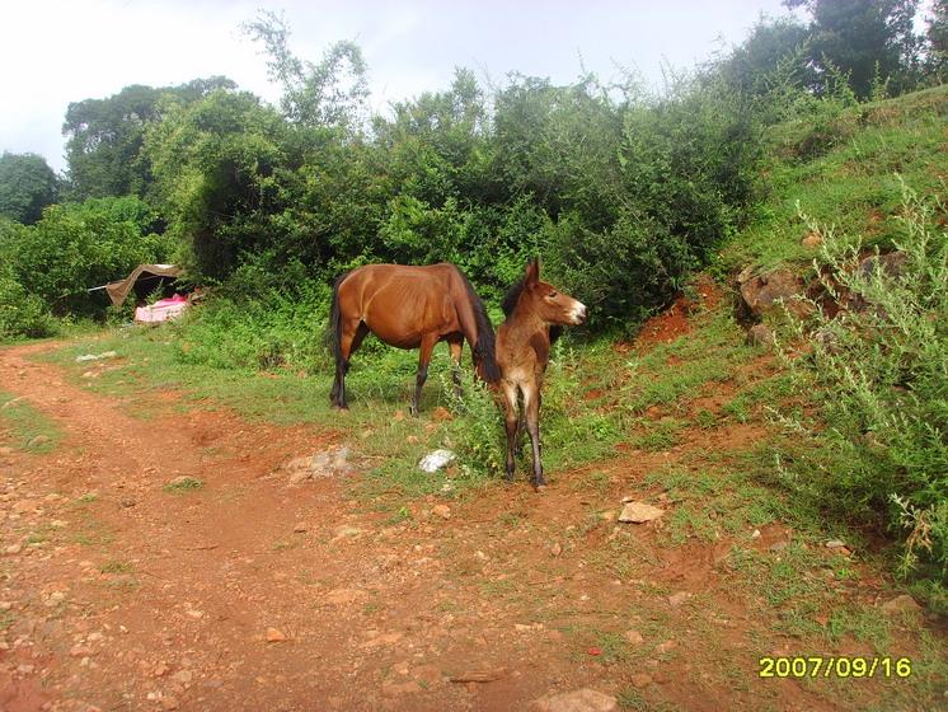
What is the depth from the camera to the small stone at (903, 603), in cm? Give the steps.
Opposite edges: (882, 608), (920, 606)
True size parallel to the image plane ≈ 18.4 cm
Size in the image = sqrt((920 - 882)^2 + (608 - 606)^2) = 38 px
Focal length ≈ 650 px
Distance = focal length * true size / size in the image = 650 * 18.4 / 38 = 314.7 cm
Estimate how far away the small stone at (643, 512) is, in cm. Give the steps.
Opposite edges: (620, 511), (664, 514)
True size parallel to the image plane ≈ 29.4 cm
Size in the image = sqrt((664 - 620)^2 + (514 - 511)^2) = 44 px
Distance = focal length * true size / size in the image = 650 * 29.4 / 44 = 434.3 cm
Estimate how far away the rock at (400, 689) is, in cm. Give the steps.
Opposite edges: (383, 691), (420, 685)
True size parallel to the image plane ≈ 16.8 cm
Size in the image = sqrt((420 - 383)^2 + (691 - 685)^2) = 37 px
Distance = focal length * true size / size in the image = 650 * 16.8 / 37 = 295.1 cm
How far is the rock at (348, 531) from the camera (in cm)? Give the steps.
Opposite edges: (333, 534), (363, 529)
True size parallel to the image plane ≈ 23.0 cm
Size in the image = sqrt((363 - 333)^2 + (534 - 529)^2) = 30 px
Distance = focal length * true size / size in the image = 650 * 23.0 / 30 = 498.3 cm
